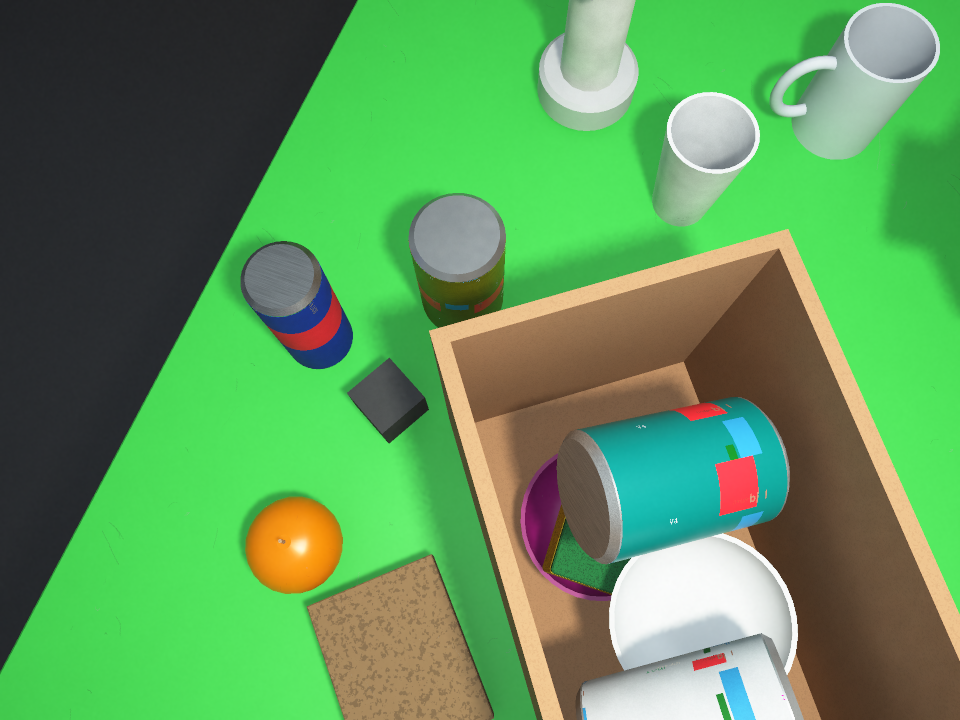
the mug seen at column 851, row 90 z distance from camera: 60.6 cm
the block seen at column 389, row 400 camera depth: 58.8 cm
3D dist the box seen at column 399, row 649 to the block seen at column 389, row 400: 17.5 cm
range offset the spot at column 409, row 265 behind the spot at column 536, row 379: 11.7 cm
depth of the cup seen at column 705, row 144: 63.2 cm
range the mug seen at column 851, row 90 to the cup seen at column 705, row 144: 11.2 cm
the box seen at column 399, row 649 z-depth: 55.2 cm
